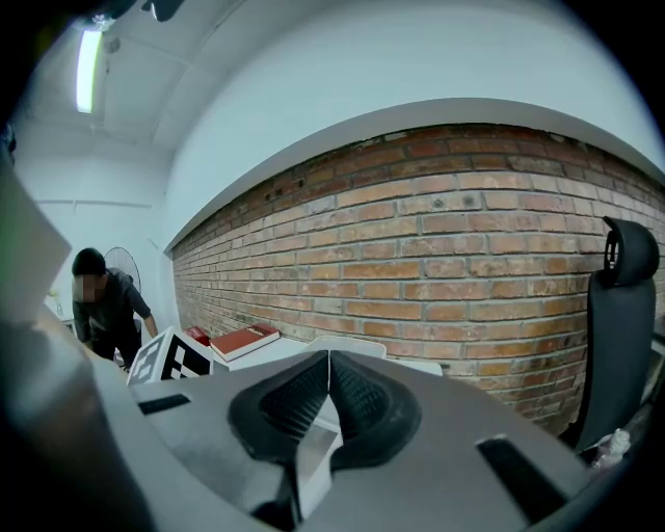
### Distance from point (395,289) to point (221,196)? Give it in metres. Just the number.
0.827

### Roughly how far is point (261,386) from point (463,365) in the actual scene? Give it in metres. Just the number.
0.520

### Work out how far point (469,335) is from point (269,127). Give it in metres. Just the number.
0.869

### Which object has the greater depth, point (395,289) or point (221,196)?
point (221,196)

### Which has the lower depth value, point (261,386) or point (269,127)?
point (261,386)

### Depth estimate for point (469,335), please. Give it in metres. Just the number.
0.316

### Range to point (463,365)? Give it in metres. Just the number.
0.317

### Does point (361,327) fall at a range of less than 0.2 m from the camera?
No

